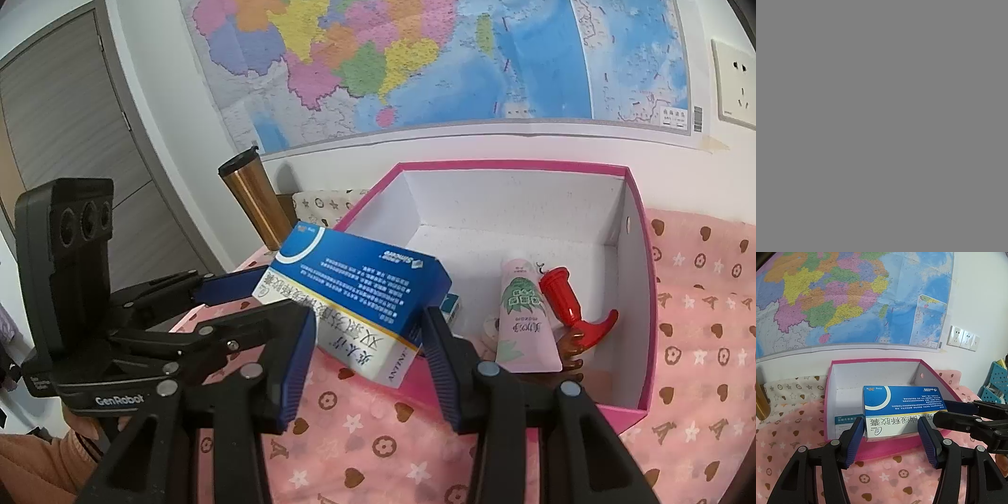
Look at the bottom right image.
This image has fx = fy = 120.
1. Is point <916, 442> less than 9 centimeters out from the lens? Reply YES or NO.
NO.
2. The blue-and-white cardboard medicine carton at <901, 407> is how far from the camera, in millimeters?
About 127 millimeters.
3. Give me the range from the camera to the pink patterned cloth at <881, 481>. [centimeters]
About 16.6 centimeters.
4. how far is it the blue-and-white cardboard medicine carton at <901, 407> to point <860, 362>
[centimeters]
About 24.5 centimeters.
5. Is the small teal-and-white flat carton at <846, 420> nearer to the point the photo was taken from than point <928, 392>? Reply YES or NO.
NO.
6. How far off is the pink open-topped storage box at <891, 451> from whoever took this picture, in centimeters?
About 20.5 centimeters.
